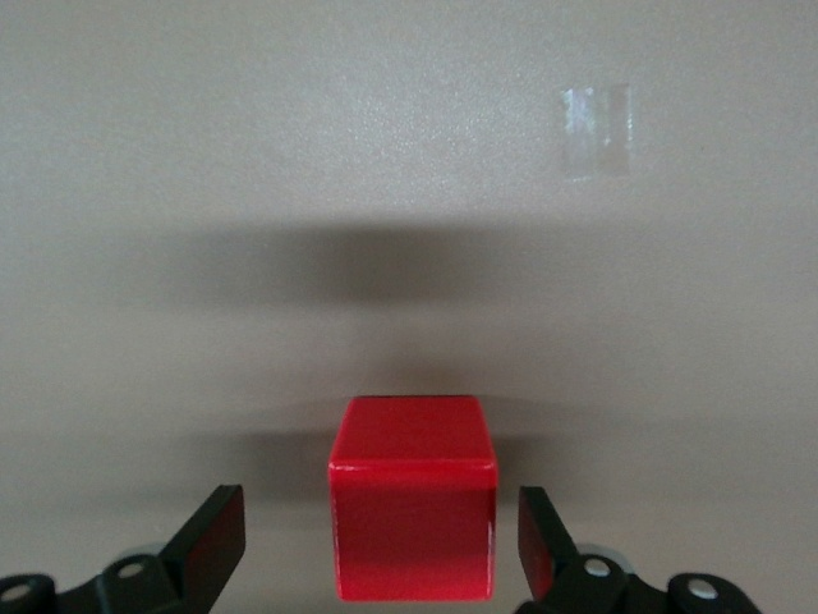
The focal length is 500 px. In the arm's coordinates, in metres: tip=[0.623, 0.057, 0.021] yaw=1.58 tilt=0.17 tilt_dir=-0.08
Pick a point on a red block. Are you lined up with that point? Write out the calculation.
Red block: pixel (413, 463)
Going straight down, the gripper lands at: (381, 499)
Error right in the image ≈ 0.011 m
Error up in the image ≈ 0.022 m
Image right, in the arm's axes = (cos(yaw), sin(yaw)) = (cos(1.58), sin(1.58)) = (-0.009, 1.000)
Image up, in the arm's axes = (-sin(yaw), cos(yaw)) = (-1.000, -0.009)
Move = error right * image right + error up * image up = 0.011 * (-0.009, 1.000) + 0.022 * (-1.000, -0.009) = (-0.022, 0.011) m
Target = tip + move = (0.623, 0.057) + (-0.022, 0.011) = (0.601, 0.068) m
Length of the move = sqrt((-0.022)^2 + 0.011^2) = 0.025 m
Lined up (within 0.02 m)? 0.025 >= 0.02, so no
